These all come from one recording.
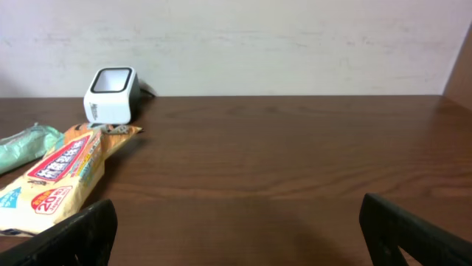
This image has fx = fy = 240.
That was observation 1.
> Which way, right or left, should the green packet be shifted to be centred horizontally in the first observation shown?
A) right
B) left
A
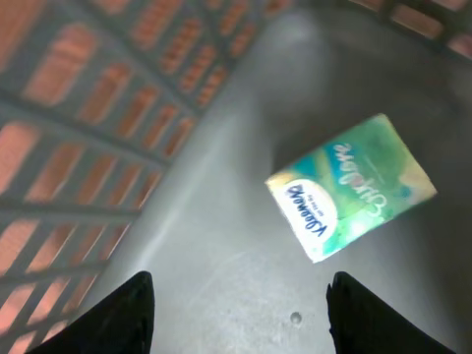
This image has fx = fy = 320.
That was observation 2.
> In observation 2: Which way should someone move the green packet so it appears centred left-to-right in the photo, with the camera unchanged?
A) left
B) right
A
